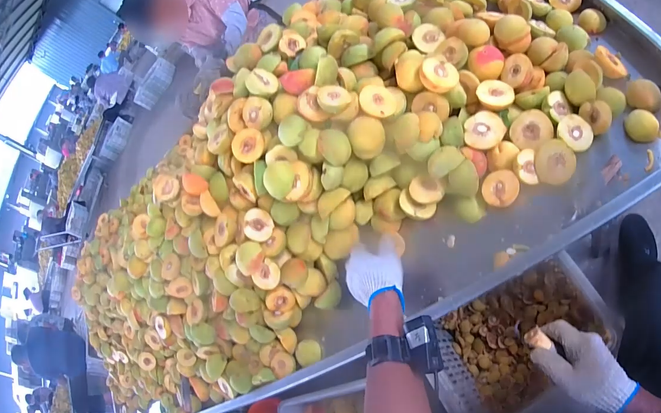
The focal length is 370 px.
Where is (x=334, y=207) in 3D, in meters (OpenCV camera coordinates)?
(0.008, 0.002, 0.640)

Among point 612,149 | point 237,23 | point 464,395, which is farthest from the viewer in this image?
point 237,23

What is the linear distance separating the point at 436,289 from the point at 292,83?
0.435 meters

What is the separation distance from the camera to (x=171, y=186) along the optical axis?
803 millimetres

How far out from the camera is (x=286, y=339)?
2.320 ft

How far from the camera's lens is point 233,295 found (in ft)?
2.341

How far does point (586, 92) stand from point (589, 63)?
0.194 feet

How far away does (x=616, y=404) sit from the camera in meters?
0.271

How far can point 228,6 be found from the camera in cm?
133.8

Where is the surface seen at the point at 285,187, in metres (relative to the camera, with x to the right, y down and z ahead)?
(-0.077, -0.032, 0.622)

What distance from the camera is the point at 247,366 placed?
0.741m

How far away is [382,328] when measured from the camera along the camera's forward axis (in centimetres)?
44.7

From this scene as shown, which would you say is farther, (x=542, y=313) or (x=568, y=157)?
(x=542, y=313)

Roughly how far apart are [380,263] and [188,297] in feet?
1.776

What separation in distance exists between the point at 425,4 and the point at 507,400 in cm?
90.8

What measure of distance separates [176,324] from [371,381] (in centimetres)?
68.5

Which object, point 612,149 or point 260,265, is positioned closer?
point 612,149

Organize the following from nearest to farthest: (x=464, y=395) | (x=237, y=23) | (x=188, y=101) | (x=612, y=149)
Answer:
(x=612, y=149) < (x=464, y=395) < (x=237, y=23) < (x=188, y=101)

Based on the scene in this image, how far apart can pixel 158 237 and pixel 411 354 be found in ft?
2.218

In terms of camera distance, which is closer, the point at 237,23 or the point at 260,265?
the point at 260,265

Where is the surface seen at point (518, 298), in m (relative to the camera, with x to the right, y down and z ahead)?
(0.446, 0.224, 0.775)

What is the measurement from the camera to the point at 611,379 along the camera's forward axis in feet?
0.934

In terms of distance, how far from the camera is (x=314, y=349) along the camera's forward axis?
0.693 m
